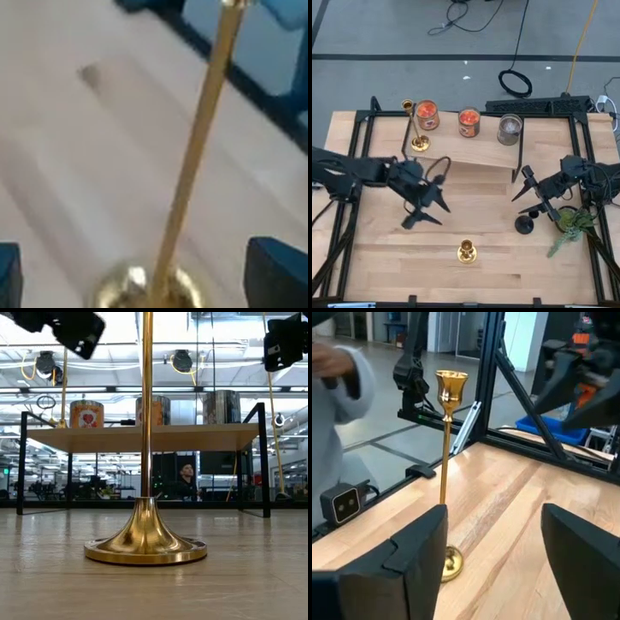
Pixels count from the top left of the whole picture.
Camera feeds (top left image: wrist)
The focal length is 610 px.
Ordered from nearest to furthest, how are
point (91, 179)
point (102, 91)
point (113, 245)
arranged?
1. point (113, 245)
2. point (91, 179)
3. point (102, 91)

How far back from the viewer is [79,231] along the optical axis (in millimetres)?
356

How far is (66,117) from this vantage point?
1.363 feet

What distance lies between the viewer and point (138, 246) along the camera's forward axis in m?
0.355

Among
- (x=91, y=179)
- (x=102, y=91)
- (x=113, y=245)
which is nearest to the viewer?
(x=113, y=245)

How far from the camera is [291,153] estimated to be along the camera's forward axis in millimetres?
421

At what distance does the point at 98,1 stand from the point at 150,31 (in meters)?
0.057

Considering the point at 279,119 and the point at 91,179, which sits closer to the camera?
the point at 91,179

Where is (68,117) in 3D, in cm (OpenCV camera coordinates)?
(-6.0, -2.5, 41.6)

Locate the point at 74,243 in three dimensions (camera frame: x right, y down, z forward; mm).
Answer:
(-47, 52, 349)

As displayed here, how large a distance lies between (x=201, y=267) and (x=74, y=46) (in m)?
0.208

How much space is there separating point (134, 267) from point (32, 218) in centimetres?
6.8

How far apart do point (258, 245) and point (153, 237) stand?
0.841ft

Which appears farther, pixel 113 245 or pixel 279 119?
pixel 279 119

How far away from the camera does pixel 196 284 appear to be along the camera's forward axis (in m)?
0.335

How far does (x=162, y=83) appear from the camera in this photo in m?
0.450

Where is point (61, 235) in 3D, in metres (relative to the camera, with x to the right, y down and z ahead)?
(-0.055, 0.048, 0.352)

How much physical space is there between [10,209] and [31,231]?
0.020 meters

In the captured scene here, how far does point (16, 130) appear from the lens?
0.401m

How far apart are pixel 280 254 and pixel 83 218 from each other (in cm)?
27.1

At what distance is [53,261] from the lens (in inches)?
13.38

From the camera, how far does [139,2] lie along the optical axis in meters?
0.505

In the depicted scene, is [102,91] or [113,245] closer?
[113,245]
